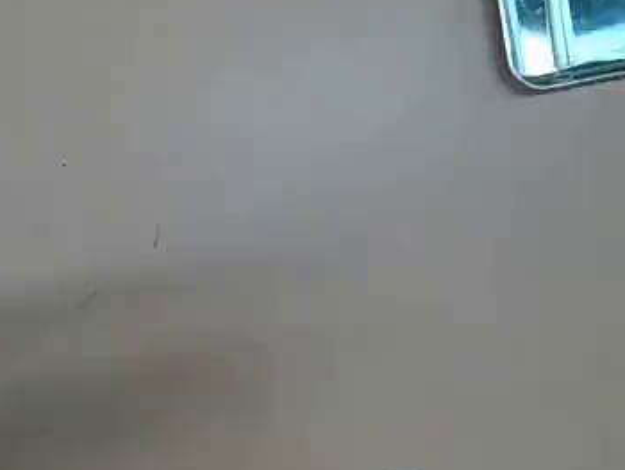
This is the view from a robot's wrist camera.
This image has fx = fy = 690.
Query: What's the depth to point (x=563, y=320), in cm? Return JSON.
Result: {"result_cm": 60.5}
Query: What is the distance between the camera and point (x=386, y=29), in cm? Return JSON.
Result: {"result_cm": 57.5}
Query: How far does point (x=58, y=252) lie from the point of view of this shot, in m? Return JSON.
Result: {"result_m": 0.561}
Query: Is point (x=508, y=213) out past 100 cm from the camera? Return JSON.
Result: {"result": false}
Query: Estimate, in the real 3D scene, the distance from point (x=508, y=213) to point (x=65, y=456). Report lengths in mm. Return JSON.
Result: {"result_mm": 427}
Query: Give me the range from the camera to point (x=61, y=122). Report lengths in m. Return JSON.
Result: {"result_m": 0.554}
